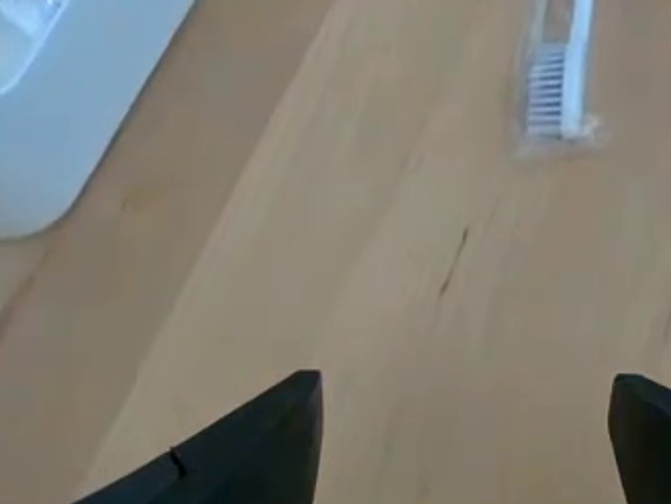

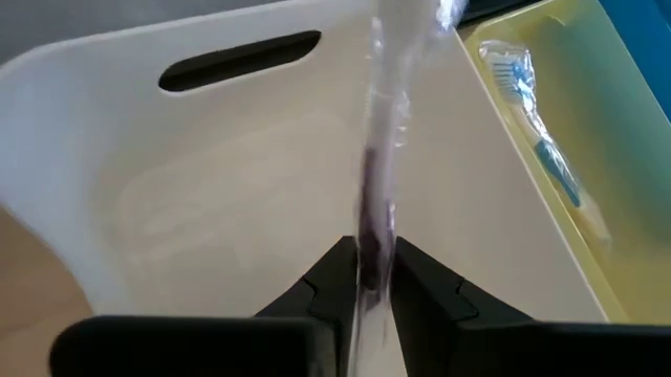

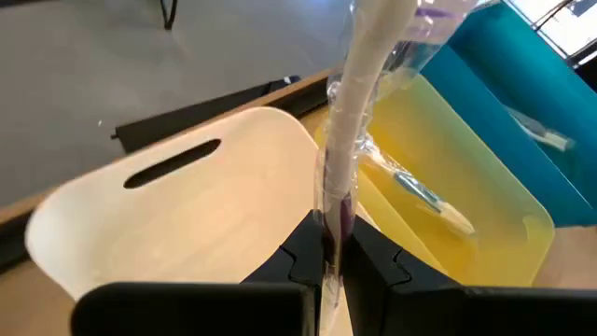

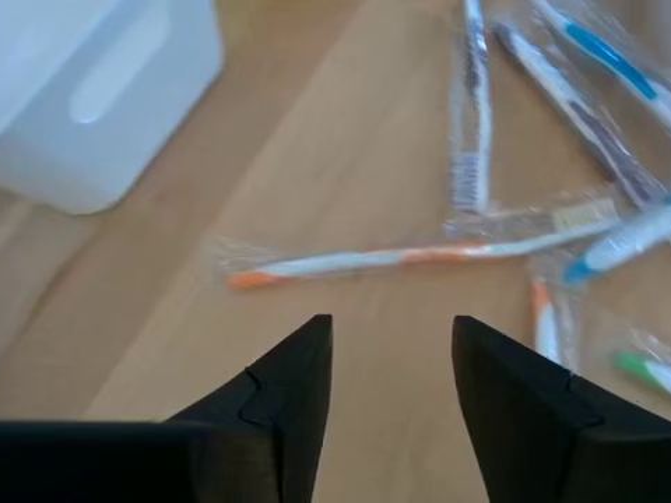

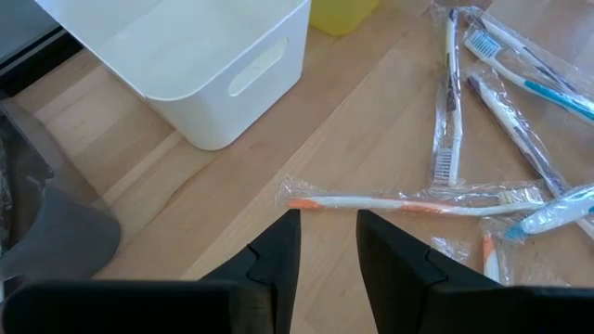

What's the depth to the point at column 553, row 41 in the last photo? 0.283m
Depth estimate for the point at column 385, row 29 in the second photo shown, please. 0.123m
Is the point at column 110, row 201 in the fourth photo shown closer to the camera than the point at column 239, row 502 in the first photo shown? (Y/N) N
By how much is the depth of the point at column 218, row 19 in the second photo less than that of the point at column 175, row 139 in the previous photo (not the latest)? 0.145m
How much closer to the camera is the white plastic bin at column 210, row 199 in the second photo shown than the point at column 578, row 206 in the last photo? 0.058m
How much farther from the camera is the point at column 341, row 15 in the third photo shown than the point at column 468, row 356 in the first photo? 1.621m
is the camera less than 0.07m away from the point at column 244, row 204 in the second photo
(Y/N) N
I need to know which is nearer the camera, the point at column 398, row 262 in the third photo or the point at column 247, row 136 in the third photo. the point at column 398, row 262 in the third photo
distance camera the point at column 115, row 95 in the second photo 0.088m
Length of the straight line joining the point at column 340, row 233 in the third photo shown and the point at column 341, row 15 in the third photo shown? 1.981m
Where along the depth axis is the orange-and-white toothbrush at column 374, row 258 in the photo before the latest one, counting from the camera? 0.204m
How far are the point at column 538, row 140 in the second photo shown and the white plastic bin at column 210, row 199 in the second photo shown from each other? 0.174m
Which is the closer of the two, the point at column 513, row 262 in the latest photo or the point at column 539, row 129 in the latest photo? the point at column 513, row 262 in the latest photo
